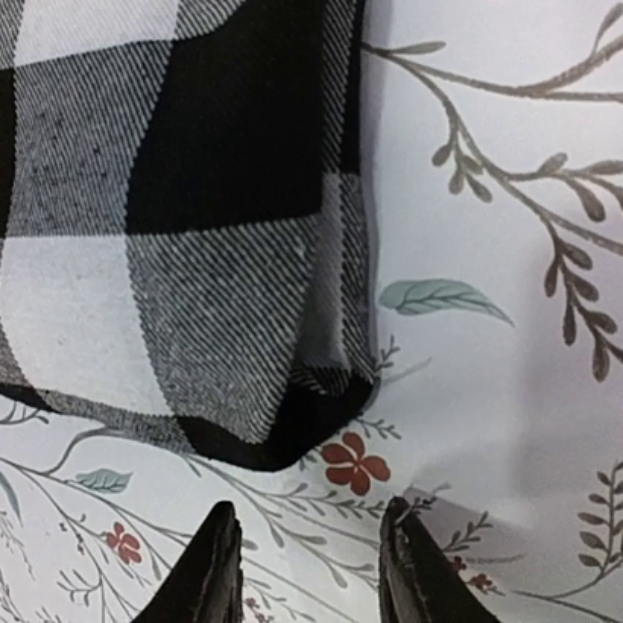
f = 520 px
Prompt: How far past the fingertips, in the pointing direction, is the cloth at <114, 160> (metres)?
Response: About 0.023m along the axis.

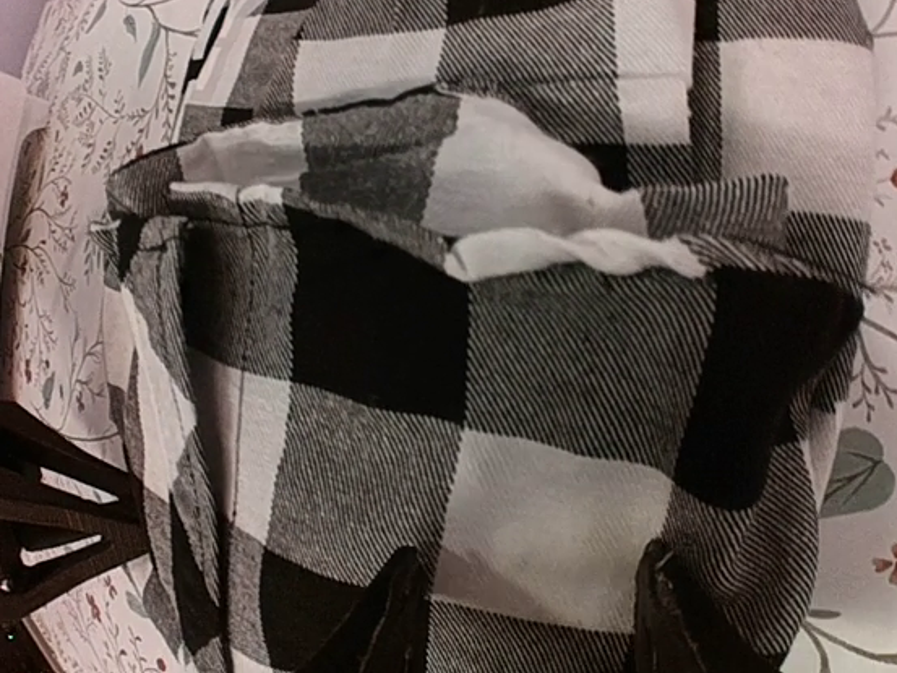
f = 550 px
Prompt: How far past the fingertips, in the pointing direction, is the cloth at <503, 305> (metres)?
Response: About 0.018m along the axis.

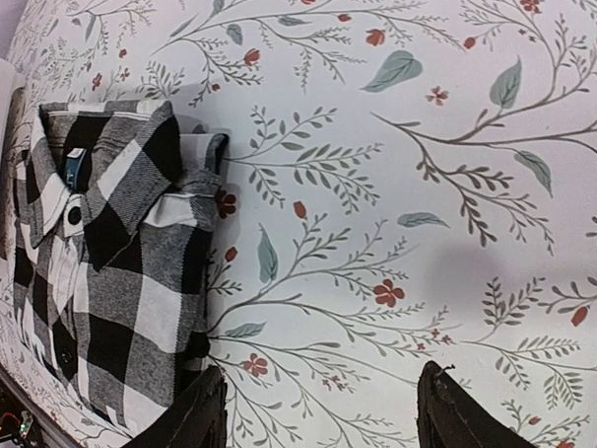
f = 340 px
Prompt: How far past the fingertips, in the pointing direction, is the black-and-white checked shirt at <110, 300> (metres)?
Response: About 0.071m along the axis.

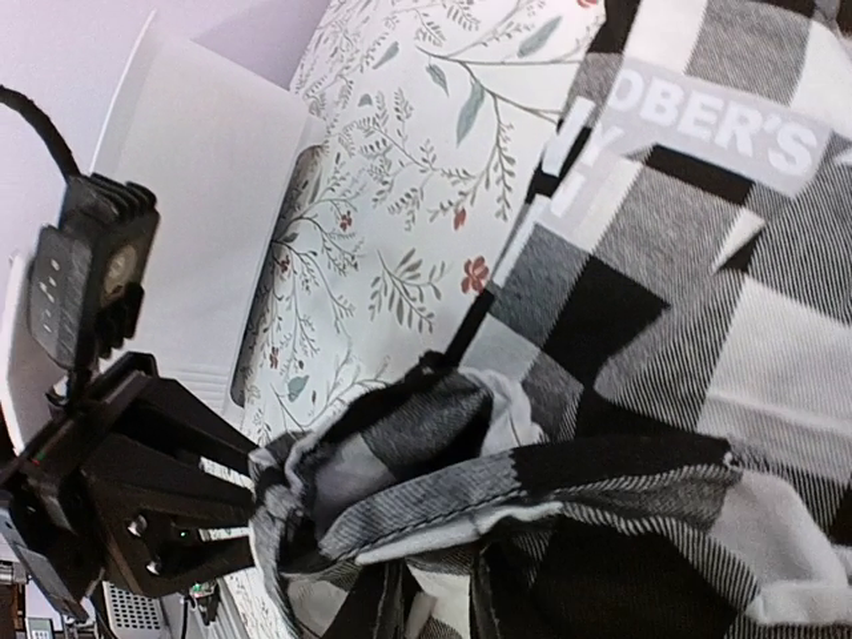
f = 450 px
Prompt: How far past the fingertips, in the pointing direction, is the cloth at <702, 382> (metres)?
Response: About 0.014m along the axis.

